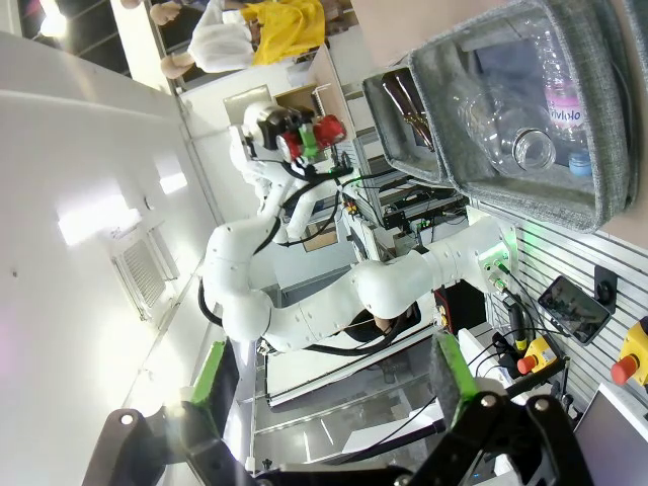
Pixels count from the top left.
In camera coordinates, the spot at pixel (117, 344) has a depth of 207 cm.
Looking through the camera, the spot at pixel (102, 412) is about 166 cm away.
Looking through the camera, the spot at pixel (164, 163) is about 399 cm away.
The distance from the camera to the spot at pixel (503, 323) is 94 cm.
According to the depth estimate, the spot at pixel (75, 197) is 207 cm from the camera.
